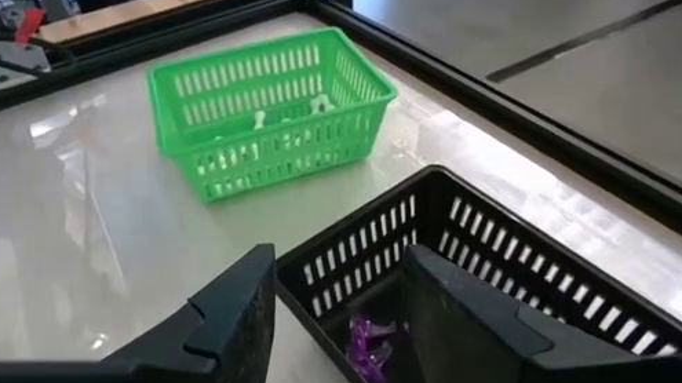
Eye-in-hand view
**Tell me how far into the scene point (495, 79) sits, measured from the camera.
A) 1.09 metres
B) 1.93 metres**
B)

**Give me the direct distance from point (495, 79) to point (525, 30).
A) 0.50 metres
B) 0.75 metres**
A)

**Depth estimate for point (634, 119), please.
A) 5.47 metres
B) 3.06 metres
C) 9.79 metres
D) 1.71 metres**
D)

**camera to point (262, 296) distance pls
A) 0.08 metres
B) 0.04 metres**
A)

